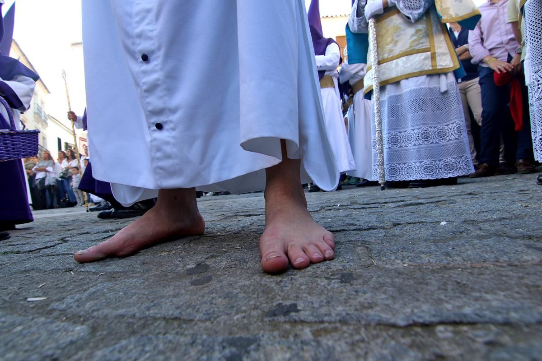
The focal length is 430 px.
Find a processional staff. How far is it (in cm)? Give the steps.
Pixel: (377, 101)
Opposite edges: (372, 18), (382, 189)
Size in pixels = sqrt((382 - 372)^2 + (189 - 18)^2) = 171 px
Real size ≈ 88.0 cm
Depth = focal length * real size / size in pixels = 430 * 88.0 / 171 = 221.3 cm
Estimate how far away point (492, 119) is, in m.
2.45
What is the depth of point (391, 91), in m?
2.20
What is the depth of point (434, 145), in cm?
208.4
